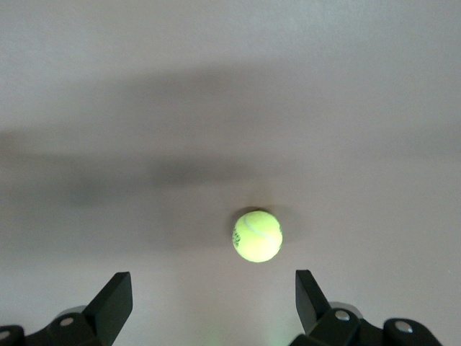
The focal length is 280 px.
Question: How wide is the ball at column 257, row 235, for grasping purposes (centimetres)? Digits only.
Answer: 6.6

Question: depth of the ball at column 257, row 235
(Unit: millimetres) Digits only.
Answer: 350

